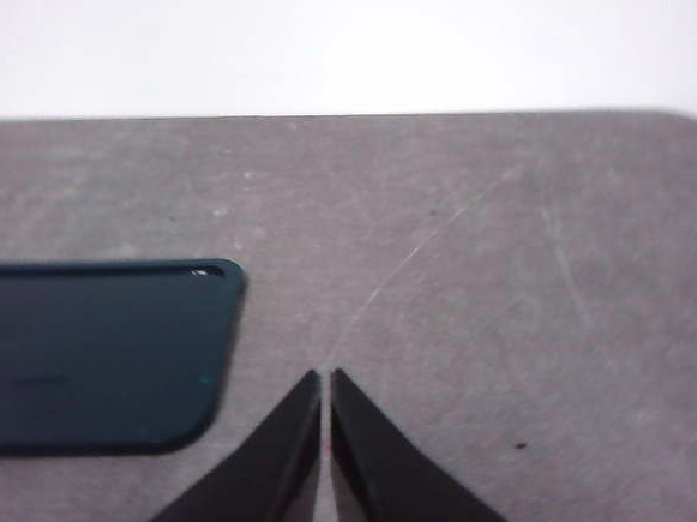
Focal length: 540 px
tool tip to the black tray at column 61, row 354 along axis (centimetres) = 16.9
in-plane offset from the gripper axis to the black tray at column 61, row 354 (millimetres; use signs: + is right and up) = -152, -96
